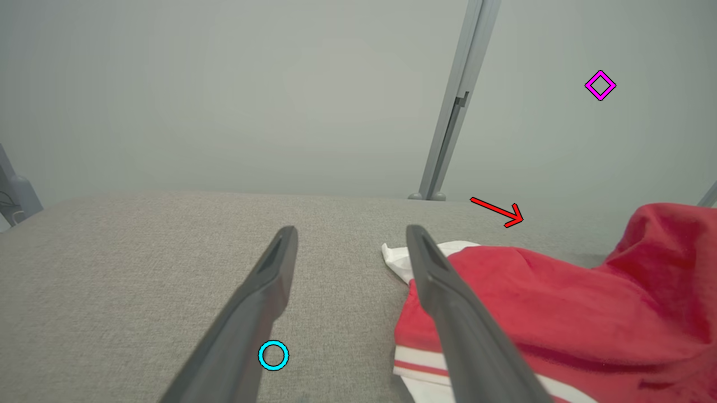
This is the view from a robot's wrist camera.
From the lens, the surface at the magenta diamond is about 25.8 in away.
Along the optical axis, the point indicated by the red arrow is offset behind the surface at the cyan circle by 9.1 in.
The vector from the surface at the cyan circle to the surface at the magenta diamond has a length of 36.0 in.
